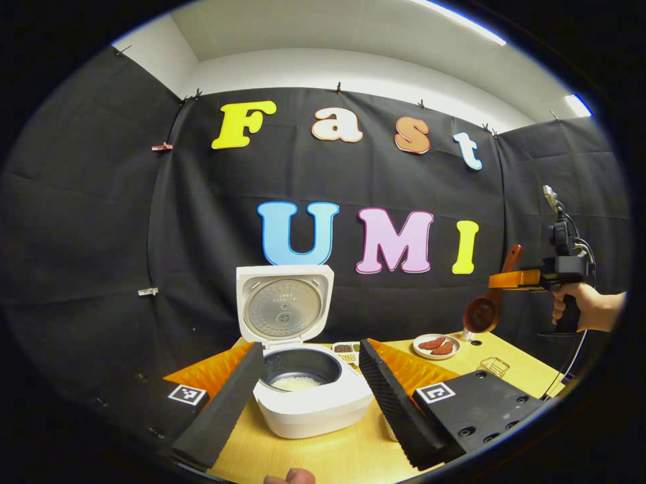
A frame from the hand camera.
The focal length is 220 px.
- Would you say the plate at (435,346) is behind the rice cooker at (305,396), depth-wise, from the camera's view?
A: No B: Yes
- B
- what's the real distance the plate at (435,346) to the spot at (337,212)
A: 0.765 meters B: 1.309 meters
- A
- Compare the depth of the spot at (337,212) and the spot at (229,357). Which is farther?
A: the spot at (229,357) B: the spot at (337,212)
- B
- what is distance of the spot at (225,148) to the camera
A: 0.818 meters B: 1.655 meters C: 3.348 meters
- A
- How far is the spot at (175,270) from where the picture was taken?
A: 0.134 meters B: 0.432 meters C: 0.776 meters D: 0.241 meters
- C
